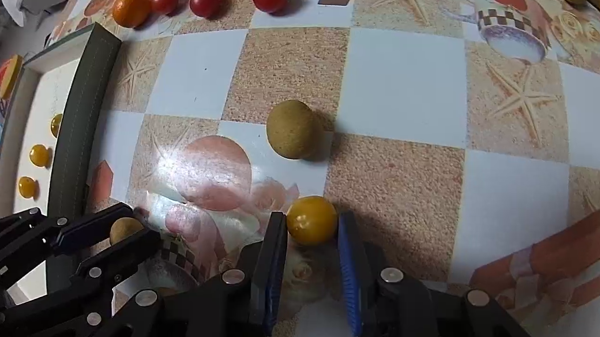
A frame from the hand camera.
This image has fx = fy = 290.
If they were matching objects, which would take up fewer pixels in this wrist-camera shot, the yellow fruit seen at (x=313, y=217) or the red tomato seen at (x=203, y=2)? The red tomato
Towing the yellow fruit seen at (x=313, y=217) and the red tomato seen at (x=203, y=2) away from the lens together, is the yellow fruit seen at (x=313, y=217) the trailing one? Yes
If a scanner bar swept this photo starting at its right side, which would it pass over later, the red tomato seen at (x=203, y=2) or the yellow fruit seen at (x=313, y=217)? The red tomato
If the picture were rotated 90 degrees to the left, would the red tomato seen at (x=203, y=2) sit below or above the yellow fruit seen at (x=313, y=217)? Below
